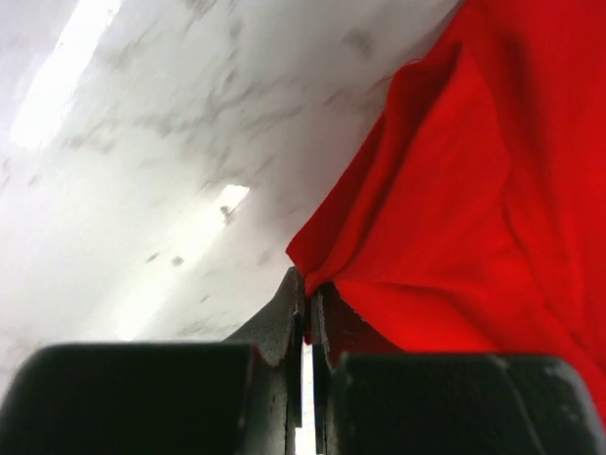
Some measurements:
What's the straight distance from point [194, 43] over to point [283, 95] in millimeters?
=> 37 mm.
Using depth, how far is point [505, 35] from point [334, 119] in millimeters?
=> 78 mm.
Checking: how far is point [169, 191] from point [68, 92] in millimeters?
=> 51 mm.
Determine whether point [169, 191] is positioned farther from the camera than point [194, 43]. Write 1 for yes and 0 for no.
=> 1
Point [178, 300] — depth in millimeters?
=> 198 mm.
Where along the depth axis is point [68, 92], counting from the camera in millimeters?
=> 139 mm.
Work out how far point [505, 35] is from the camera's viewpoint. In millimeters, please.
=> 156 mm.
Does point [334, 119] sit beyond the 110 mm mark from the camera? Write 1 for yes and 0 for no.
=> 1
